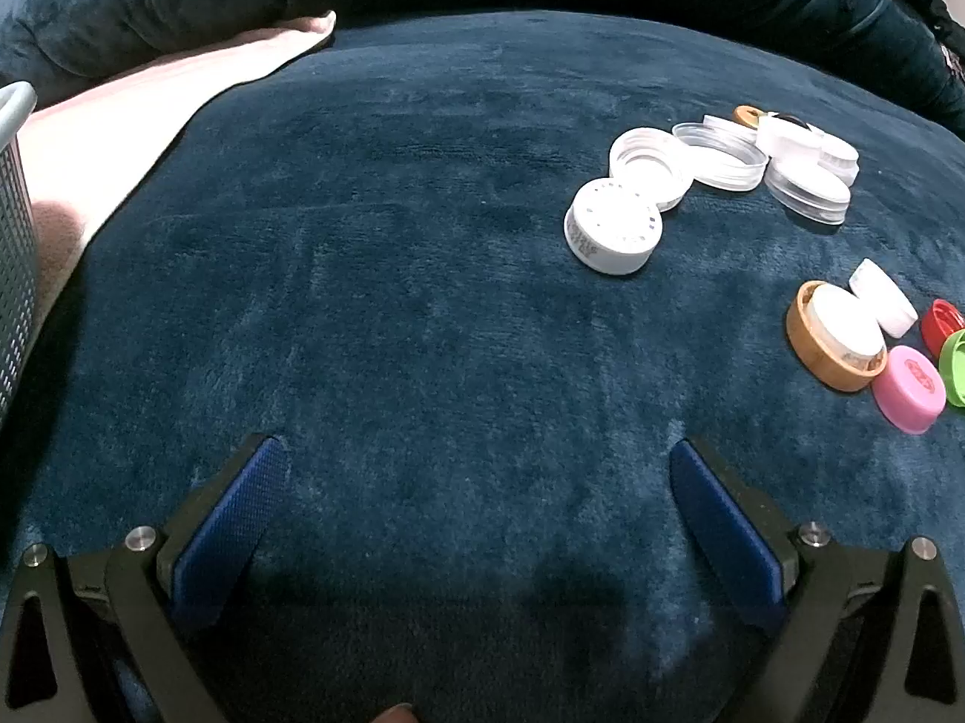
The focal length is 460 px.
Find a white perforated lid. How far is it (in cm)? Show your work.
Location: (612, 225)
Opposite edges: (572, 203), (650, 255)
Span in the image = sqrt((650 - 572)**2 + (255 - 203)**2) = 94 px
Actual span ~ 2.4 cm
Depth = focal length * actual span / span in the image = 460 * 2.4 / 94 = 11.7 cm
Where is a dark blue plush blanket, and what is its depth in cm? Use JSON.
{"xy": [409, 277], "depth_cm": 11.6}
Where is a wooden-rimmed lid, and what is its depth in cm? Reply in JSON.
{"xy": [833, 344], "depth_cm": 9.3}
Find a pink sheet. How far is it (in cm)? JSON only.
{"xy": [135, 114], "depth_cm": 21.6}
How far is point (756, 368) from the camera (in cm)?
9.7
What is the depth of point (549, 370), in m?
0.098
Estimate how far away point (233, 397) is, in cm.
9.0
